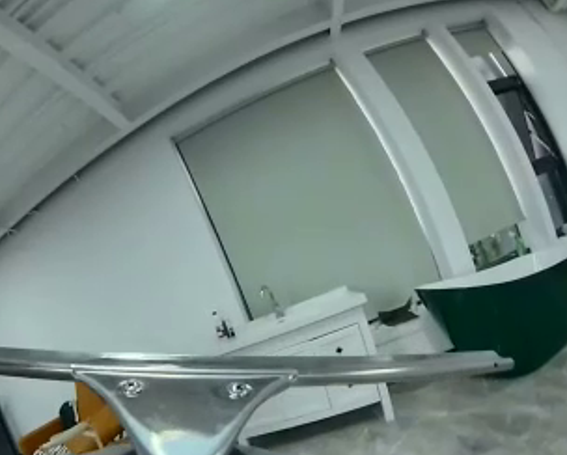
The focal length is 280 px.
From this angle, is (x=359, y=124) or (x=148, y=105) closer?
(x=148, y=105)

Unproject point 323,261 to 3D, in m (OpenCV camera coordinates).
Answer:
(0.323, 0.267, 2.338)

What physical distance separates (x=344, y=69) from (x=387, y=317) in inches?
81.71

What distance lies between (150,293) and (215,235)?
2.471 feet

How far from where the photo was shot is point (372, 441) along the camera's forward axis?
1.377m

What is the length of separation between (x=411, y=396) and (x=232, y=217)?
75.55 inches

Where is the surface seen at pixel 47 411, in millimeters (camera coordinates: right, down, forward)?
(-2543, 1987, 1914)

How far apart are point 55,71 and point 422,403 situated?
3.126m

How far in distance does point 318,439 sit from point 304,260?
132.9 cm

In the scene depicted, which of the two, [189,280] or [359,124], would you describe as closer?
[189,280]

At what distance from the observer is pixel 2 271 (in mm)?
2206

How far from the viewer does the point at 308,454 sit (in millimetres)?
1397

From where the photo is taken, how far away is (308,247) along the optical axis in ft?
7.738

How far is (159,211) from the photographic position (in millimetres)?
2273

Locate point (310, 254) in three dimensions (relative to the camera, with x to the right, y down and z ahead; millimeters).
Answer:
(218, 211, 2350)

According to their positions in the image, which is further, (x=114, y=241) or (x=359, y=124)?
(x=359, y=124)

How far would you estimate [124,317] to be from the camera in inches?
82.82

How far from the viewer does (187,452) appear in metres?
0.063

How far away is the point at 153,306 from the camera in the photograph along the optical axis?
6.965ft

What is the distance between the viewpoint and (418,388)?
183.5cm

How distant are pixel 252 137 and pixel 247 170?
311 millimetres
